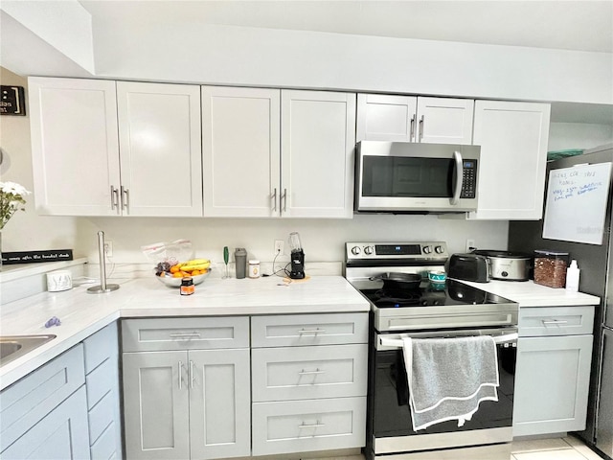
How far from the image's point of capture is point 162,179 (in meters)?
1.70

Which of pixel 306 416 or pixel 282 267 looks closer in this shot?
pixel 306 416

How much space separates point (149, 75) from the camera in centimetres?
160

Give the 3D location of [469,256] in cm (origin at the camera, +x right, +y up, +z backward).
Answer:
(113, -18, -203)

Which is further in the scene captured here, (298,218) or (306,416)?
(298,218)

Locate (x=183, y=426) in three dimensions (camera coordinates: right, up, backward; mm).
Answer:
(-624, -998, -1479)

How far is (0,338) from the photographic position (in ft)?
3.56

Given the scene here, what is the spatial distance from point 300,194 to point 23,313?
1469 millimetres

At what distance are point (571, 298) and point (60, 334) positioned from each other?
2.52 metres

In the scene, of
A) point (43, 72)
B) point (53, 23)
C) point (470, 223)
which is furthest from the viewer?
point (470, 223)

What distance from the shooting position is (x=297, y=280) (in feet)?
6.37

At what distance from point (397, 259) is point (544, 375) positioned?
1.06m

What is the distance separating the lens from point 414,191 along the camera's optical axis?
1773 mm

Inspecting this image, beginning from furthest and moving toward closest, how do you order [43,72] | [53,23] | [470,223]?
1. [470,223]
2. [43,72]
3. [53,23]

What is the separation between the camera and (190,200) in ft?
5.66

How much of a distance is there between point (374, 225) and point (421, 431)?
4.15 feet

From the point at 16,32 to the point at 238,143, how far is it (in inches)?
39.1

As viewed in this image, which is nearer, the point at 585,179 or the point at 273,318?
the point at 273,318

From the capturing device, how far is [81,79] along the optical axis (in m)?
1.60

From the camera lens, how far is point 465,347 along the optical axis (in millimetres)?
1474

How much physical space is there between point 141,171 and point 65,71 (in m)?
0.61

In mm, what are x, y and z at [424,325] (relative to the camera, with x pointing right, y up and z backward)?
(600, -483, -1480)

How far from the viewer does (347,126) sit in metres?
1.76
